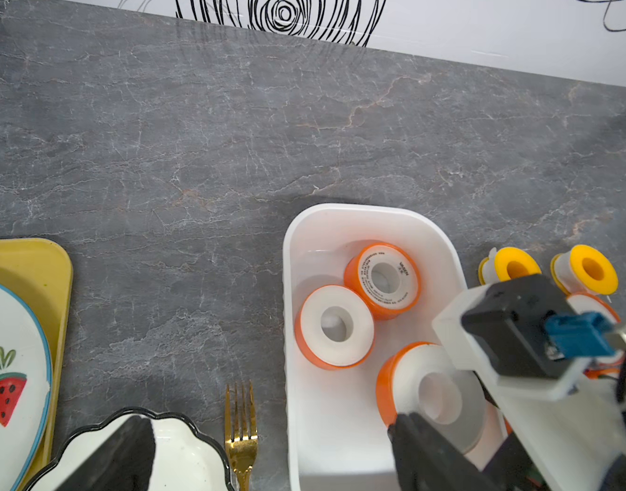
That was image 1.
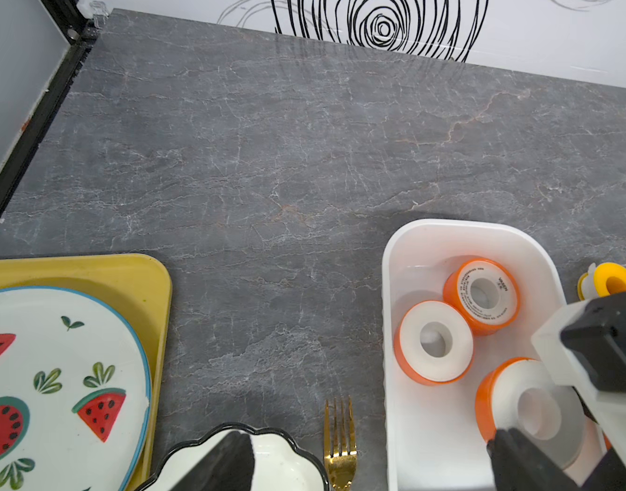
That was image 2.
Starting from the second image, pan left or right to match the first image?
right
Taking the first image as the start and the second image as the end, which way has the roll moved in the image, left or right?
right
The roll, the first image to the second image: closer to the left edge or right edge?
right edge
